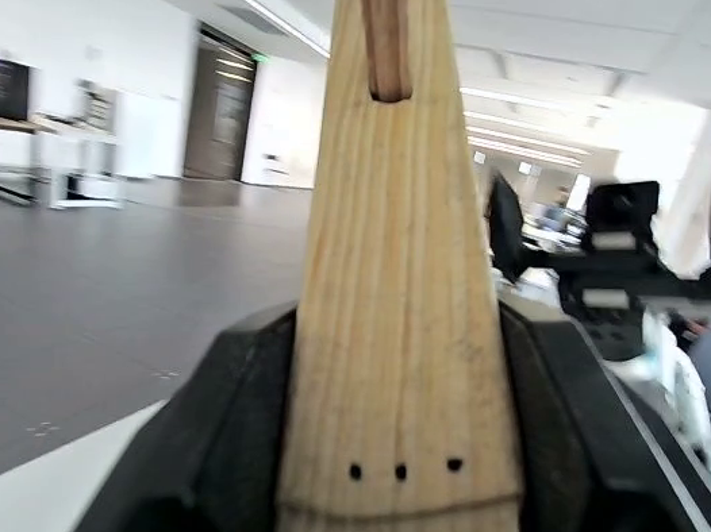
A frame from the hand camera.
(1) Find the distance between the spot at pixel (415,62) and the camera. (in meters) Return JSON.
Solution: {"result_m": 0.098}
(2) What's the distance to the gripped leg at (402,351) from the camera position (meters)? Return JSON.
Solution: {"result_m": 0.073}
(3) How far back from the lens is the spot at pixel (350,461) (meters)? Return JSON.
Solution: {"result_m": 0.066}
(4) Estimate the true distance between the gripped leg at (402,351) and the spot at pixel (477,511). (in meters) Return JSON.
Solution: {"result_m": 0.028}
